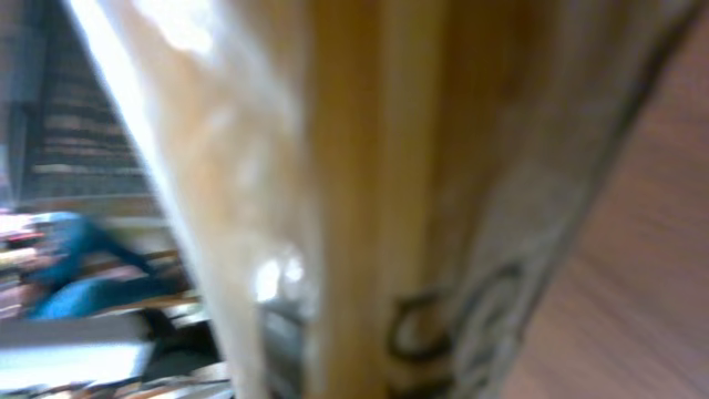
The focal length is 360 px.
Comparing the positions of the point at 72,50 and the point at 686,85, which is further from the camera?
the point at 72,50

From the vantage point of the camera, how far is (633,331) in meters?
0.249

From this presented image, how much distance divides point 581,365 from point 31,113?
650 mm

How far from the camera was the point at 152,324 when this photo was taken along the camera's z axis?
441mm

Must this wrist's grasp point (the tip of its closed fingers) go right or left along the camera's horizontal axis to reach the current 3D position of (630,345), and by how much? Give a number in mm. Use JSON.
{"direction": "right", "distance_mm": 196}

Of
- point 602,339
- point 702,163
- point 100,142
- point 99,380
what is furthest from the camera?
point 100,142

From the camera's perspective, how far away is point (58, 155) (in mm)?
493

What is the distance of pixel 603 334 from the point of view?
10.25 inches

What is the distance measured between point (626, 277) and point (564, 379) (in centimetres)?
9.2

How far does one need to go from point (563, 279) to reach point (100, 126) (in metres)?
0.581

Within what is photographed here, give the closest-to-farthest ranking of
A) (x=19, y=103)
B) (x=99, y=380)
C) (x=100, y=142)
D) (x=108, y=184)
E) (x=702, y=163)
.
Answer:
(x=702, y=163) < (x=99, y=380) < (x=19, y=103) < (x=100, y=142) < (x=108, y=184)

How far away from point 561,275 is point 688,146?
0.120 m

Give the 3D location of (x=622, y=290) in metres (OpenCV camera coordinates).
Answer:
(0.194, 0.066, 0.255)

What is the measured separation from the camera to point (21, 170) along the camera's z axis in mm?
487

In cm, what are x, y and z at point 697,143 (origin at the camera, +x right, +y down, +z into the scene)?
(22.6, -3.6, 23.3)

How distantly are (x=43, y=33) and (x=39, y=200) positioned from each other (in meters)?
0.238

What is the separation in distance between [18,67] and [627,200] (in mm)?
633

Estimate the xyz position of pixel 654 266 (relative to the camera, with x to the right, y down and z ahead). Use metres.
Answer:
(0.207, 0.047, 0.243)

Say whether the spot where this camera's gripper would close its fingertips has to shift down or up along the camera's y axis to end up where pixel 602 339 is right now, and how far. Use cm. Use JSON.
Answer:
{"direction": "down", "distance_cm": 6.9}

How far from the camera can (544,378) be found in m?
0.284

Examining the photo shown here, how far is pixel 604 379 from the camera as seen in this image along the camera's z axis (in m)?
0.258

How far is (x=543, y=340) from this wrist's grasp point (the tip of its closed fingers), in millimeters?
258

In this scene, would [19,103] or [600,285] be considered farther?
[19,103]

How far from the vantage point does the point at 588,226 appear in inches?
10.62

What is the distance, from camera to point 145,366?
1.416 feet

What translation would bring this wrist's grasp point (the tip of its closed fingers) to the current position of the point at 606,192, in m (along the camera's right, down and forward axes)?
(0.189, -0.039, 0.169)

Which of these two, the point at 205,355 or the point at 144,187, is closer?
the point at 205,355
